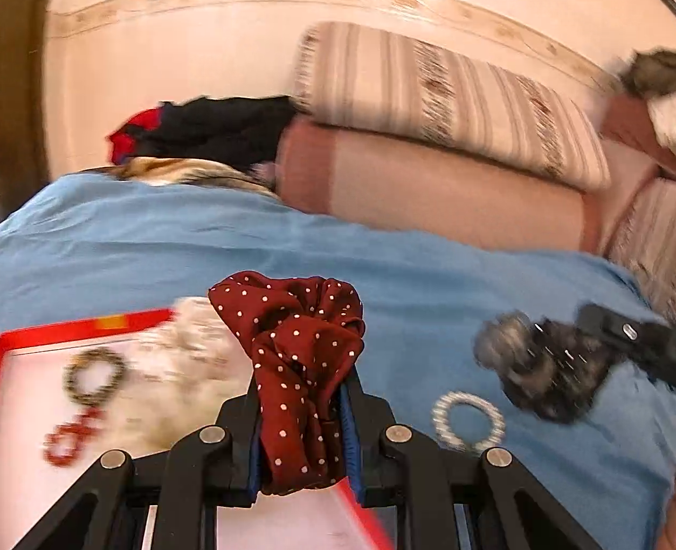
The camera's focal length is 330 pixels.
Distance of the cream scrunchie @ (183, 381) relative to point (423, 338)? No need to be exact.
Measured in 3D, the distance from point (423, 338) to the cream scrunchie @ (183, 381) is 25 centimeters.
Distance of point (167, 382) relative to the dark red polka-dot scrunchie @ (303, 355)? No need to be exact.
Measured in 3D, the distance from the dark red polka-dot scrunchie @ (303, 355) to point (167, 382) is 16 centimeters.
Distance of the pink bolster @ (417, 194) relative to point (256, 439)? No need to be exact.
Measured in 3D, the distance from point (256, 439) to the pink bolster @ (417, 194) is 61 centimeters.
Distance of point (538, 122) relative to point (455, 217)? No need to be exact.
Measured in 3D, the distance from point (455, 217) to point (538, 122) is 31 centimeters.
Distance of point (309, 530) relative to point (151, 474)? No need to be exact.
Measured in 3D, the distance from point (151, 474) to point (309, 530) is 15 centimeters.
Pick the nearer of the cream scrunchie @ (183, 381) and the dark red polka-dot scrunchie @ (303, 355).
Of the cream scrunchie @ (183, 381) and the dark red polka-dot scrunchie @ (303, 355), the one in front from the camera's view is the dark red polka-dot scrunchie.
